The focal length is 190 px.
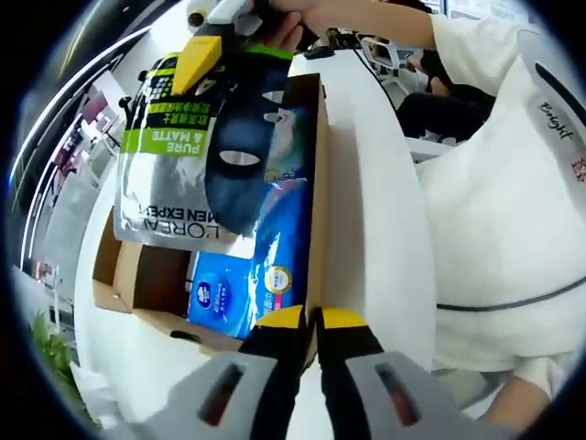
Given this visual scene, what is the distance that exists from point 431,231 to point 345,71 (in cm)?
39.3

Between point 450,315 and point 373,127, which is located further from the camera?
point 373,127

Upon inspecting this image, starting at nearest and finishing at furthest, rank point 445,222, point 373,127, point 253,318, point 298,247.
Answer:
point 253,318 < point 298,247 < point 445,222 < point 373,127

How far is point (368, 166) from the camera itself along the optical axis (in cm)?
21.7

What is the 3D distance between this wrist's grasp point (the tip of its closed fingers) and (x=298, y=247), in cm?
3.7

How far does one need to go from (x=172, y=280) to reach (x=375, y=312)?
0.20 metres

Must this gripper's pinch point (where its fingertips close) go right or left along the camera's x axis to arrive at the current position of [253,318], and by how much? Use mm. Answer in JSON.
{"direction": "left", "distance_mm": 31}

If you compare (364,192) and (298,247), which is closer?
(298,247)

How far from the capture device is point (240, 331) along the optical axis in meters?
0.12

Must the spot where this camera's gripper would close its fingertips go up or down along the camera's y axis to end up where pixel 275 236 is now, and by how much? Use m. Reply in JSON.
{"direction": "up", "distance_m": 0.040}

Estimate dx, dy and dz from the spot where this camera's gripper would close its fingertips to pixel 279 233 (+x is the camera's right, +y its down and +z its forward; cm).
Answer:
(-1.4, -4.3, 1.8)

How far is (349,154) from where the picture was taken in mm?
231

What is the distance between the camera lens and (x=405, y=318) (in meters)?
0.14

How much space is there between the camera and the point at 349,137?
0.796 feet

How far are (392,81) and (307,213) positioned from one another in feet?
7.05

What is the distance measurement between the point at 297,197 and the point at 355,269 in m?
0.09

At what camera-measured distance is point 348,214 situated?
0.20 metres

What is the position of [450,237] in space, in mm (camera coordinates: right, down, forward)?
(153, 15, 156)

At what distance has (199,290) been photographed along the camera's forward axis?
137mm

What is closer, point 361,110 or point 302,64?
point 361,110

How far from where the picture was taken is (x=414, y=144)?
0.35 meters

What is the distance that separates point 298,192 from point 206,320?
13.1cm

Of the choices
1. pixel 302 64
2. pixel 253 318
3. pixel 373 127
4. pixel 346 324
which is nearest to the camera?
pixel 346 324

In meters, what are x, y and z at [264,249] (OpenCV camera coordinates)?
(-0.028, 0.019, 0.139)

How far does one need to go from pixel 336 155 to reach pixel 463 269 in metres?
0.20

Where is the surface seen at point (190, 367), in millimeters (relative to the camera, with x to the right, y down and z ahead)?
(-140, 181, 162)

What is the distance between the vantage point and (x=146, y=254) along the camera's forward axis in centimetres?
13.5
